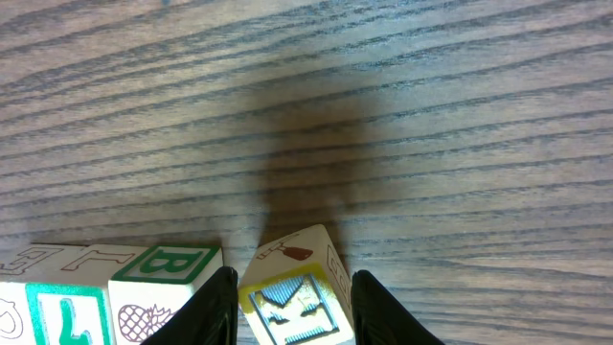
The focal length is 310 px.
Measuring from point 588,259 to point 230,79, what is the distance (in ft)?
0.49

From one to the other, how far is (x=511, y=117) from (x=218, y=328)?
11.3 centimetres

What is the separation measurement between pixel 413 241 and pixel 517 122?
0.186 ft

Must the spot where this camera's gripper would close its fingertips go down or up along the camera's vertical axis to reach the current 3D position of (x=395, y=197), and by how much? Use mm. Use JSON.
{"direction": "up", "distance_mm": 25}

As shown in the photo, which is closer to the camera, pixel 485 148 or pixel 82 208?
pixel 485 148

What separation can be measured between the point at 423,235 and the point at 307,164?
0.05 meters

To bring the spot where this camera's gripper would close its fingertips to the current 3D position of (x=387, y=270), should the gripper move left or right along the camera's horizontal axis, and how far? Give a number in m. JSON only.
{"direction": "right", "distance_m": 0.034}

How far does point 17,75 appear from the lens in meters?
0.12

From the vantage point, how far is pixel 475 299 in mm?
123

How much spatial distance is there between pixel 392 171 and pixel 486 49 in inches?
2.04

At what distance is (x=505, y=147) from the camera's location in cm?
11.0

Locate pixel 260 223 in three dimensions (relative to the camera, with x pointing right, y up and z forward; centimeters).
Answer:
(-1.8, -2.1, 12.6)

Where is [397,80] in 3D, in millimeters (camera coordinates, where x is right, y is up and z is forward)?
(33, 32, 110)

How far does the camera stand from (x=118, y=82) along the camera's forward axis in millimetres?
120

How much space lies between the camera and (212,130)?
0.393 ft

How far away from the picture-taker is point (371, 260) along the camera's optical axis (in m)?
0.12

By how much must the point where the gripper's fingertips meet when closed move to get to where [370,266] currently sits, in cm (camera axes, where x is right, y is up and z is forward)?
(2.7, -0.4, 3.0)

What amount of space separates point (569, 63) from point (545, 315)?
9.5cm

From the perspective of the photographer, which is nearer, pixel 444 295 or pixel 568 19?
pixel 568 19

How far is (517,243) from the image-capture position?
0.384 feet

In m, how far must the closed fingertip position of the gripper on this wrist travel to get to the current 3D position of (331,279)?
0.009

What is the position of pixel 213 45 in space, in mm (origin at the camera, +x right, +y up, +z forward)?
(-33, 46, 113)

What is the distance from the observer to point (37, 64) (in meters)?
0.12

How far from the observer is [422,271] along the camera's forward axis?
123 mm
